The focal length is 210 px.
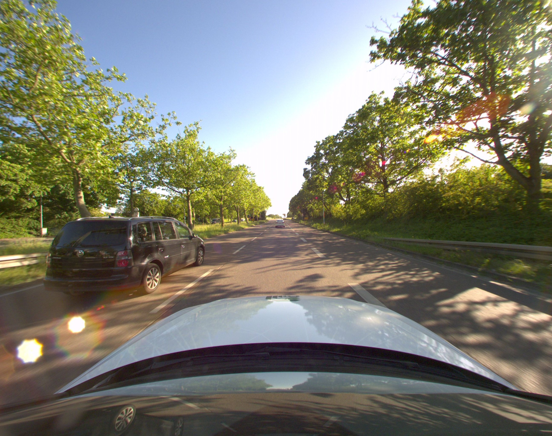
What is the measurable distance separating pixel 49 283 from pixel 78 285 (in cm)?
38

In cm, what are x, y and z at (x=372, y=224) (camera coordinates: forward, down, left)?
(1887, 74, -845)

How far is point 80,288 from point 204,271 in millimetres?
3593

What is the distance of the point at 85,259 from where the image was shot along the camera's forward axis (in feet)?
10.1

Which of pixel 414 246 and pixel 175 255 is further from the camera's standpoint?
pixel 414 246

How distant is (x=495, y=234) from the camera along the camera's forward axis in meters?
8.00

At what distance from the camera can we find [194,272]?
6282 mm

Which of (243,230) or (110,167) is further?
(243,230)

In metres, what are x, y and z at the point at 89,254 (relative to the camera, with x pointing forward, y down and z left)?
(3.11, 0.56, 2.88)

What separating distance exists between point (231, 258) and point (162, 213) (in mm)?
58005

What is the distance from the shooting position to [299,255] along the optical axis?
29.9 ft

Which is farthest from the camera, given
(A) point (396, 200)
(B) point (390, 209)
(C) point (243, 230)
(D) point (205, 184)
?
(C) point (243, 230)

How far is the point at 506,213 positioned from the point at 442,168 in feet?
19.0

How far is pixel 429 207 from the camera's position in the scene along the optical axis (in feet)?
40.8

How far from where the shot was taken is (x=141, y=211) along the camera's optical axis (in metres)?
55.3

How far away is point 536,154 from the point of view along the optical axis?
769 cm

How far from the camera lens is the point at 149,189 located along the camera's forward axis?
17.8 meters

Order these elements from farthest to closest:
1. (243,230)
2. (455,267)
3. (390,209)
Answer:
(243,230)
(390,209)
(455,267)

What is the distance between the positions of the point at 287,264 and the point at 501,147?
9.85 m

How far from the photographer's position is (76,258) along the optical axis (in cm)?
305

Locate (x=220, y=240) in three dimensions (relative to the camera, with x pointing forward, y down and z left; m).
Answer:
(16.43, 1.87, 4.76)

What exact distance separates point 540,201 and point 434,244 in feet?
13.2

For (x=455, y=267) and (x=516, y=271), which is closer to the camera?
(x=516, y=271)
